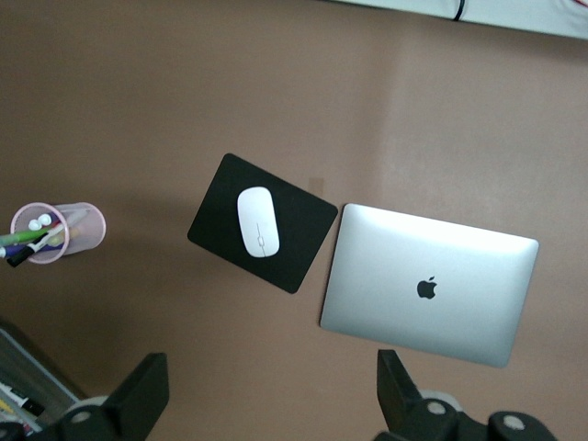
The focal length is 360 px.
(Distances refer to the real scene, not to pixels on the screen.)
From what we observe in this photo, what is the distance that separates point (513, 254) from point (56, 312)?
778mm

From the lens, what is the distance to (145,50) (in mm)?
576

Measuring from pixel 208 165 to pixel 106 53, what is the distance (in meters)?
0.252

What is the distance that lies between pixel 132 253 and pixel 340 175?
0.376m

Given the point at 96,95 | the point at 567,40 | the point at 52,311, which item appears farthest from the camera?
the point at 52,311

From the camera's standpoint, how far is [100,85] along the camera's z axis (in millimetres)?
589

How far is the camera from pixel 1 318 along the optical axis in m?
0.643

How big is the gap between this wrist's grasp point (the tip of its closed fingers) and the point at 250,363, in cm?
48.1

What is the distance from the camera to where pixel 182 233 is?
0.598 metres

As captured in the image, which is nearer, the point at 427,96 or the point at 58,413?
the point at 427,96

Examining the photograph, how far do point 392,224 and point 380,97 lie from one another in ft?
0.647

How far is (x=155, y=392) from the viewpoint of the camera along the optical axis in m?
0.137

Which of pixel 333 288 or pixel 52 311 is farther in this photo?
pixel 52 311

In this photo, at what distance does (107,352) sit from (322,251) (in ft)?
1.388

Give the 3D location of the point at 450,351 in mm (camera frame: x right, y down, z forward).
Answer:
(246, 203, 566)

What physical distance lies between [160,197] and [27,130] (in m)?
0.264

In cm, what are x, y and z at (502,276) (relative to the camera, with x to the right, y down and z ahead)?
(31.8, 8.0, 54.9)

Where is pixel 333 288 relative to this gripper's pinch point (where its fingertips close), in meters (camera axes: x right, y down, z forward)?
(0.070, 0.042, 0.412)

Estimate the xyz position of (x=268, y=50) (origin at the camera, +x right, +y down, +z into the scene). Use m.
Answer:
(-0.044, -0.273, 0.558)

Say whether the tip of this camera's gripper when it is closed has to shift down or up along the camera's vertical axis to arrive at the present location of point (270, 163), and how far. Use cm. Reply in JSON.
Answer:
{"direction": "up", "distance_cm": 15.9}

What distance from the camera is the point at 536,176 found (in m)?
0.537

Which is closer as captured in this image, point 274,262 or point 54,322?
point 274,262

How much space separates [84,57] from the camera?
587 millimetres

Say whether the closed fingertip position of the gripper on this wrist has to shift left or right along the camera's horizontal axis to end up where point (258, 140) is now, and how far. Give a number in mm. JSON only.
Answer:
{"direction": "left", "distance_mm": 51}

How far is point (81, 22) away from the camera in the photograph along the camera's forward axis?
22.94 inches

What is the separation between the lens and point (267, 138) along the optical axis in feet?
1.870

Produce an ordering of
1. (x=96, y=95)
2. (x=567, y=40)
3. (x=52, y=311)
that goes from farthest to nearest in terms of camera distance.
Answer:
1. (x=52, y=311)
2. (x=96, y=95)
3. (x=567, y=40)
